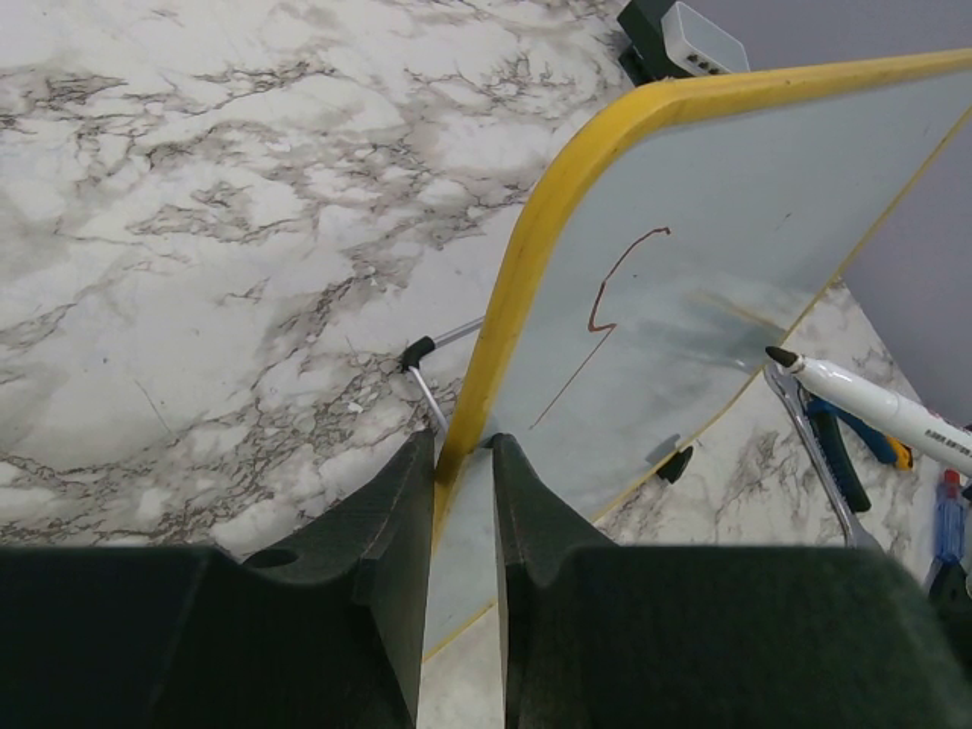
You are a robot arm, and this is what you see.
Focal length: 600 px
[request] hmm, the reddish-brown hooked stroke... left of my hand or right? Tell me briefly.
[reply] Confirmed: right.
[request] Determine if the end effector, advanced 5 cm along its pointing direction, would still be short of the reddish-brown hooked stroke. Reply YES or NO.
[reply] NO
[request] Check whether the marker located at column 883, row 409 lies right of the TCP. Reply YES or NO.
[reply] YES
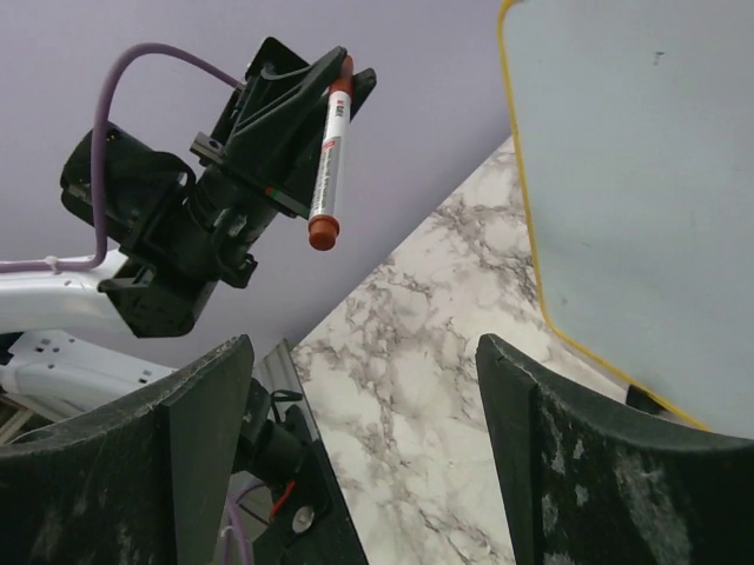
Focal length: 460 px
[request] hmm, the marker... left of my hand or right? Tell me briefly.
[reply] Confirmed: left.
[request] Determine if the end effector, advanced 7 cm along its pointing direction, would still be short of the marker. Reply YES or NO.
[reply] NO
[request] Check whether the whiteboard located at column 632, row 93 lies right of the TCP. Reply YES or NO.
[reply] YES
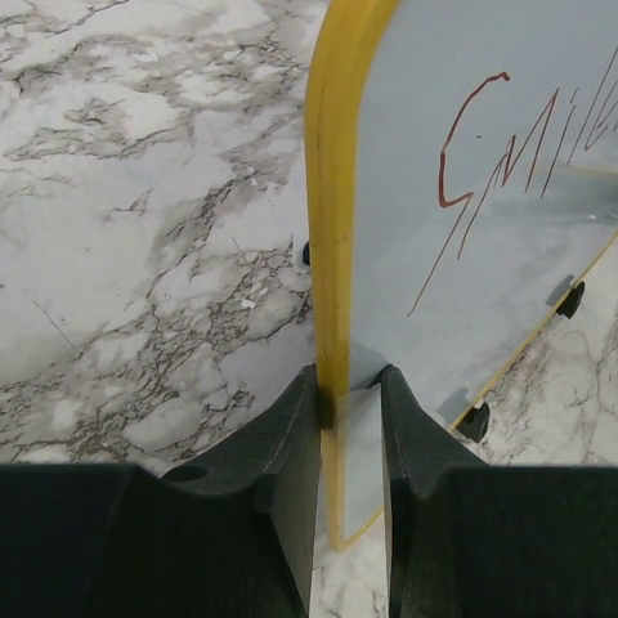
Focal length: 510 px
[request] hmm, the whiteboard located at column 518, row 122... left of my hand or right? Tell me briefly.
[reply] Confirmed: right.
[request] Determine if the end effector, advanced 1 cm along its pointing direction, would still be short of the whiteboard. Reply YES or NO.
[reply] YES
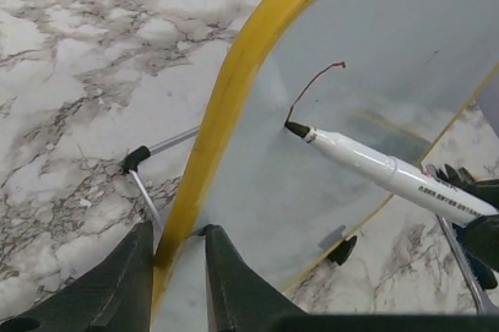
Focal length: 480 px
[request] hmm, the marker... left of my hand or right? Tell me briefly.
[reply] Confirmed: right.
